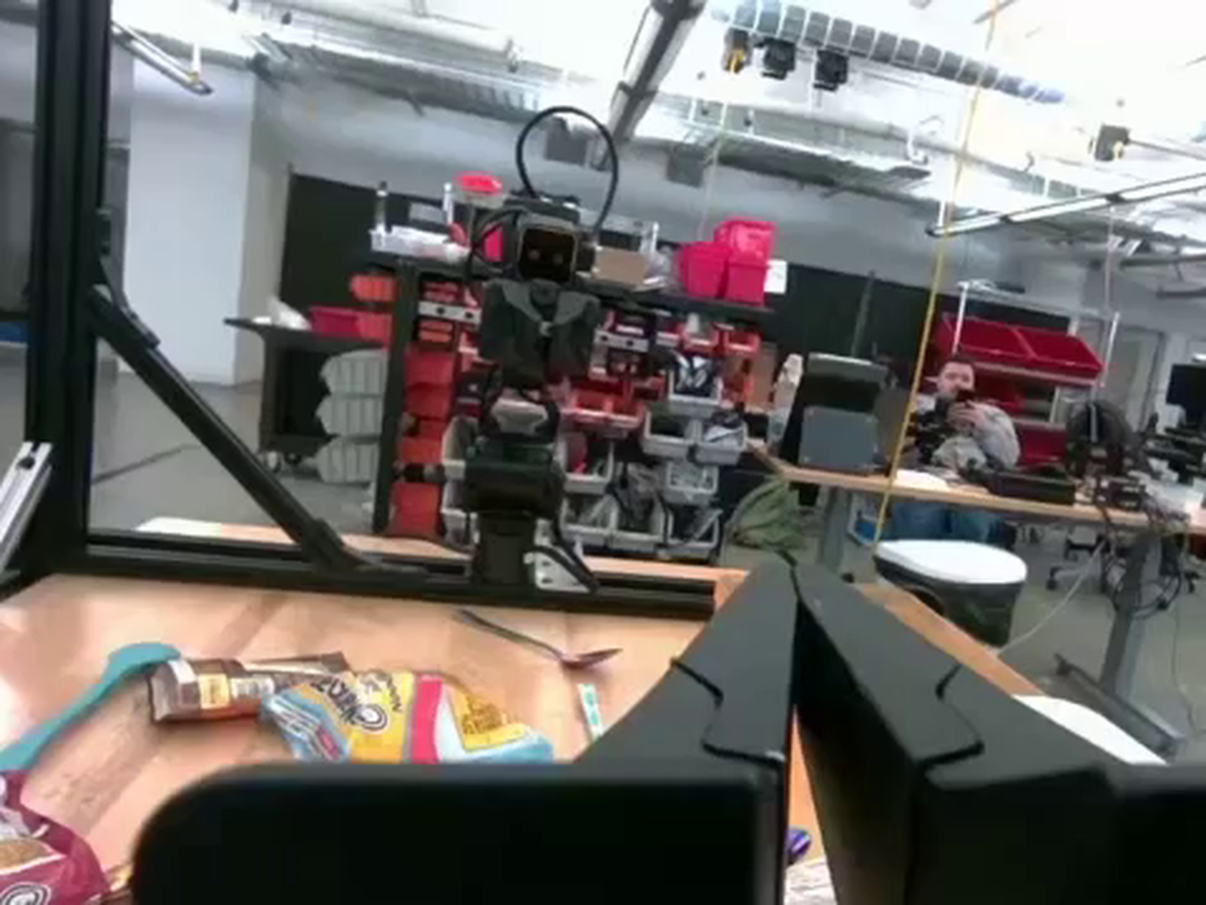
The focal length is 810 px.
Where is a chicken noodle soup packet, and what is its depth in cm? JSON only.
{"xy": [378, 717], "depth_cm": 43.0}
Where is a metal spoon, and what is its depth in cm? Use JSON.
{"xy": [571, 662], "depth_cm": 64.6}
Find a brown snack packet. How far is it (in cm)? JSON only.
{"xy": [204, 690], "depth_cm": 47.1}
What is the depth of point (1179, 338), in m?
5.305
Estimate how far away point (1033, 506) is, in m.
2.515
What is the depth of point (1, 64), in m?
4.406
